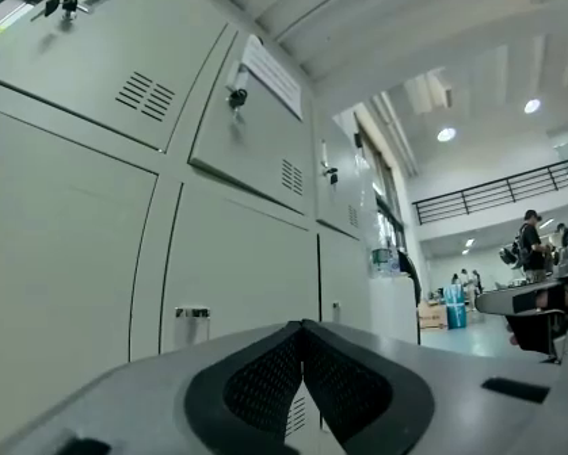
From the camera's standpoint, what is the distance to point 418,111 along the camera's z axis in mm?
3887

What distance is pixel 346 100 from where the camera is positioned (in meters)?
1.448

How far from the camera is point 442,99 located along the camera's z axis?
3405 millimetres

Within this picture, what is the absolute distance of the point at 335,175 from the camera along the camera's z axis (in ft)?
1.706

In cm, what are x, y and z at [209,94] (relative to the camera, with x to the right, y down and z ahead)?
(-12.5, -21.9, 29.1)

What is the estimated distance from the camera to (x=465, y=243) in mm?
4484

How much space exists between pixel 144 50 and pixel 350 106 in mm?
1668

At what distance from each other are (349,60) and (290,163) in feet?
5.170

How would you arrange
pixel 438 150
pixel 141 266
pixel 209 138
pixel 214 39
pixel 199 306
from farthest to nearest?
1. pixel 438 150
2. pixel 214 39
3. pixel 209 138
4. pixel 199 306
5. pixel 141 266

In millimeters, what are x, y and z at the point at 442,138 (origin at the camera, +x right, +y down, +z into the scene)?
(4328, -2417, 4448)

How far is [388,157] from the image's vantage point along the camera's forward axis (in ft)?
16.716

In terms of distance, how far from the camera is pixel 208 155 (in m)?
0.262

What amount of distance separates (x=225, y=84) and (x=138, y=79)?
0.148 m

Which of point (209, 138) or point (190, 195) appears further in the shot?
point (209, 138)

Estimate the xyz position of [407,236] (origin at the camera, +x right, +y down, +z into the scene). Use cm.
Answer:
(313.5, 24.3, 473.0)

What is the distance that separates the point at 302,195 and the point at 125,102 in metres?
0.347

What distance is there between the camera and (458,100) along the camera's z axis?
330.1cm

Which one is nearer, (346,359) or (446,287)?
(346,359)

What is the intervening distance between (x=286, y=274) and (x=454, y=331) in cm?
423.5

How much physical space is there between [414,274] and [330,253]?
2071 millimetres

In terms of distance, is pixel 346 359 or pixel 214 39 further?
pixel 214 39

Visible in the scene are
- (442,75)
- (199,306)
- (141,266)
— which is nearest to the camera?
(141,266)

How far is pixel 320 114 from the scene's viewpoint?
0.607m
